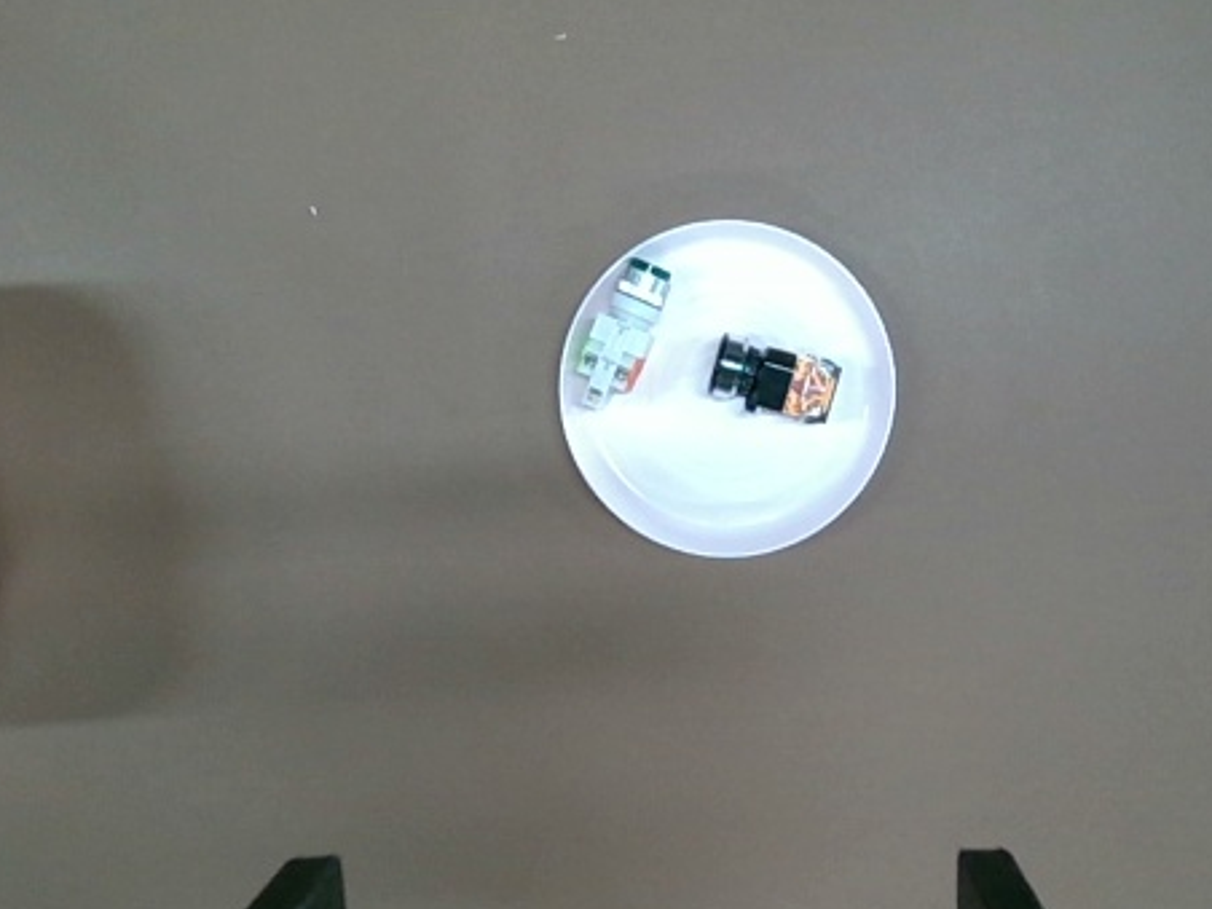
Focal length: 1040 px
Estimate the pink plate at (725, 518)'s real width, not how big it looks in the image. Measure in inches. Roughly 7.3 inches.
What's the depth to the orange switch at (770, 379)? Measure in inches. Roughly 22.1 inches.
